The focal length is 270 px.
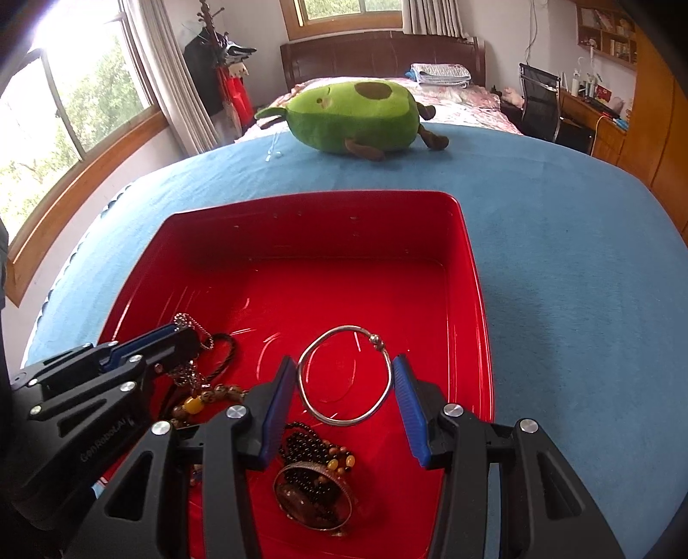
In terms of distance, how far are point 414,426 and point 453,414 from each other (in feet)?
0.047

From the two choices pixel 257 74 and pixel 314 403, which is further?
pixel 257 74

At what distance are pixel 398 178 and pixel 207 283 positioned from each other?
237mm

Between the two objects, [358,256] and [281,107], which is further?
[281,107]

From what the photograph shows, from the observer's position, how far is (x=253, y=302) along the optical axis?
0.704 ft

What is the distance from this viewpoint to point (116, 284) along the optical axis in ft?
0.890

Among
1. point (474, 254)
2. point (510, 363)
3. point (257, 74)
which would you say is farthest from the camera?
point (257, 74)

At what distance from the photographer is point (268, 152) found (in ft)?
1.282

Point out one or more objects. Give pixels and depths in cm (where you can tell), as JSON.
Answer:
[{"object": "silver bangle", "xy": [344, 376]}, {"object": "red tray", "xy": [301, 241], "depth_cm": 21.3}]

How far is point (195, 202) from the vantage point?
1.117 feet

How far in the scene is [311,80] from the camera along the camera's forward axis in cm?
173.4

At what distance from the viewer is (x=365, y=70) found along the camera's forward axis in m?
1.692

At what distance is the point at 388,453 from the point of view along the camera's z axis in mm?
136

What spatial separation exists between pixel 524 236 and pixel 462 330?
14.8 cm

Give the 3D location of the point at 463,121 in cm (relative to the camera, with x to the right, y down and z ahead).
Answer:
(66.6, -96.1, 113.7)

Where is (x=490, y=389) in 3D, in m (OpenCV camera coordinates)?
(0.057, 0.037, 0.087)

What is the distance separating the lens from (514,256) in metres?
0.199

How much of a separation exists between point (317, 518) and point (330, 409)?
0.073 m
